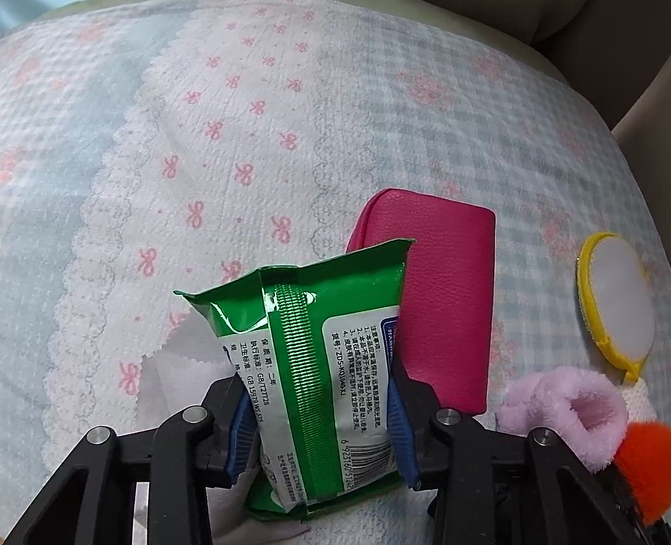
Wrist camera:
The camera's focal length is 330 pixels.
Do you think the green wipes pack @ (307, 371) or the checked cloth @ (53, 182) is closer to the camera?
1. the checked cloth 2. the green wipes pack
2. the green wipes pack
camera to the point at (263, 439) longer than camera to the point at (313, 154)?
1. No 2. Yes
1. No
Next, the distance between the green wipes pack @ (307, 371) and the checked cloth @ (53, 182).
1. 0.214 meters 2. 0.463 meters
1. 0.214 meters
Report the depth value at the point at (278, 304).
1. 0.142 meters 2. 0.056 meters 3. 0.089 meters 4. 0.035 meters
3. 0.089 meters
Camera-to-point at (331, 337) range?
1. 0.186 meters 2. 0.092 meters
2. 0.092 meters
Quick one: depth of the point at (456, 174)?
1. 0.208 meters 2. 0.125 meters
1. 0.208 meters
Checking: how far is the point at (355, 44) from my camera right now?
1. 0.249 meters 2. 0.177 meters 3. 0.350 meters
1. 0.249 meters
